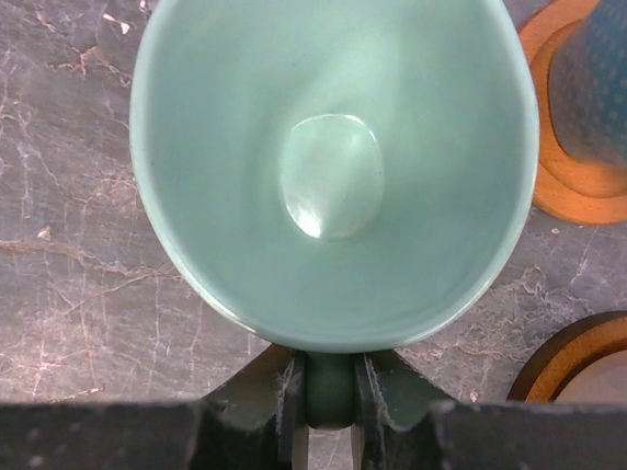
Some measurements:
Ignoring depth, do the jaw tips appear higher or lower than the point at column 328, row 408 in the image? higher
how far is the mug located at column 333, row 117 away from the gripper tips 64 millimetres
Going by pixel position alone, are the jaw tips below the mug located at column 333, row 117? yes
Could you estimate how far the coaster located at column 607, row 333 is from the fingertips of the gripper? 115 millimetres
